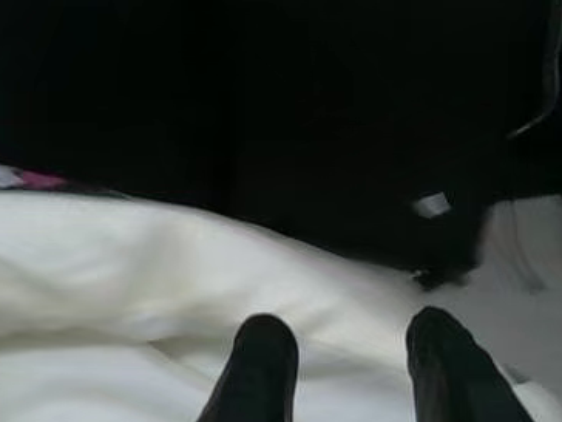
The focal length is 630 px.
depth of the spot at x=203, y=365	26.4 centimeters.
camera range to the spot at x=153, y=320	25.4 centimeters.
nearest pick (the spot at x=465, y=122, the spot at x=14, y=333)	The spot at x=14, y=333.
the spot at x=8, y=345 or the spot at x=468, y=68 farther away	The spot at x=468, y=68.
measured depth of the spot at x=150, y=280	25.2 centimeters.
estimated 3D distance, the spot at x=153, y=320 to the spot at x=14, y=333	5.4 centimeters.
Euclidean the spot at x=465, y=122–the spot at x=468, y=68	7.7 centimeters.
